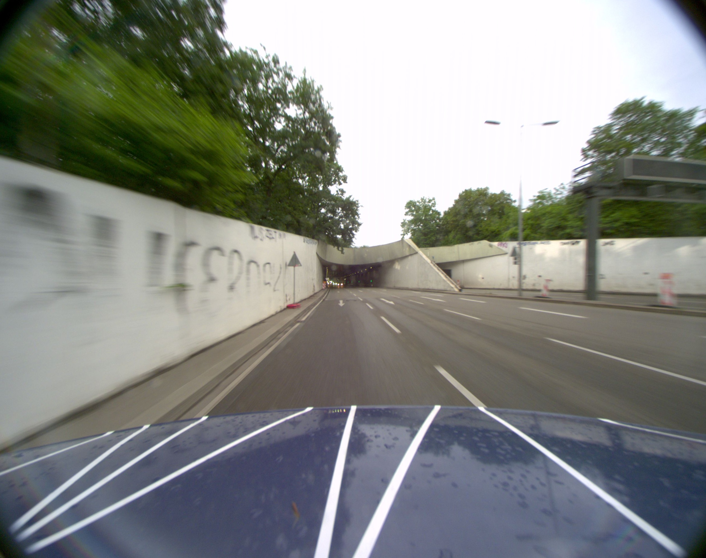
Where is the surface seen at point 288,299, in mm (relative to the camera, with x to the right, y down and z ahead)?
(-3567, 937, 13503)

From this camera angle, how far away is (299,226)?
106 feet

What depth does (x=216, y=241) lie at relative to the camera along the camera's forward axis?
19.0 feet

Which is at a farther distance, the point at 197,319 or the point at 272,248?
the point at 272,248

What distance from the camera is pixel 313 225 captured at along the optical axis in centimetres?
4357

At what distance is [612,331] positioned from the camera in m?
6.87

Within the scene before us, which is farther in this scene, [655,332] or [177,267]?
[655,332]

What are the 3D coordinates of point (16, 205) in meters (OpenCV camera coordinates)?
(-3.10, -0.70, 2.28)

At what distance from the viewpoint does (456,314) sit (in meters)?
11.1

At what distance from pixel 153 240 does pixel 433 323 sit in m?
8.27

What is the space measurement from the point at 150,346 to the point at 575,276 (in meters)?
33.5

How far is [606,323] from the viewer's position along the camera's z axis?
311 inches

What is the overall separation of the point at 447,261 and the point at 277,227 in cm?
3671

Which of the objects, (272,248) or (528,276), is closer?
(272,248)

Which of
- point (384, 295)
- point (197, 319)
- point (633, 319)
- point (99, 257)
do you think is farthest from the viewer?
point (384, 295)

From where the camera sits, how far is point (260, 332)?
7595 millimetres

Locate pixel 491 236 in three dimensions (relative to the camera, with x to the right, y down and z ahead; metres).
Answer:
(23.80, -7.87, 42.98)

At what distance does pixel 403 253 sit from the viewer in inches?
1510

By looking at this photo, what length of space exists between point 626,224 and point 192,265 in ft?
131

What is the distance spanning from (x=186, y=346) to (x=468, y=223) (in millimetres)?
48629

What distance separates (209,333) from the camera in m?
5.41

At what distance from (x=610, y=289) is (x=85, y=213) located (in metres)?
32.4

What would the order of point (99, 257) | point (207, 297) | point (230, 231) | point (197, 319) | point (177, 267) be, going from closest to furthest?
point (99, 257), point (177, 267), point (197, 319), point (207, 297), point (230, 231)
